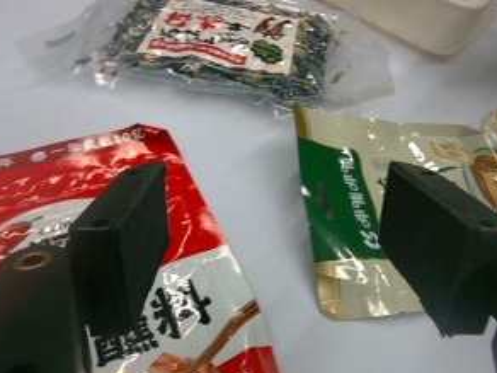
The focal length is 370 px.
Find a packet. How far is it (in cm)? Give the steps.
Position in the image: (262, 51)
Edge pixels: (21, 45), (386, 62)
Size in the image = sqrt((386 - 21)**2 + (62 - 45)**2) = 365 px
Physical size ~ 29.8 cm
Distance from the camera = focal length * physical size / size in the image = 370 * 29.8 / 365 = 30.2 cm
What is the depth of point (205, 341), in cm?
16.4
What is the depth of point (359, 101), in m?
0.272
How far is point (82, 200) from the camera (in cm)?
20.6
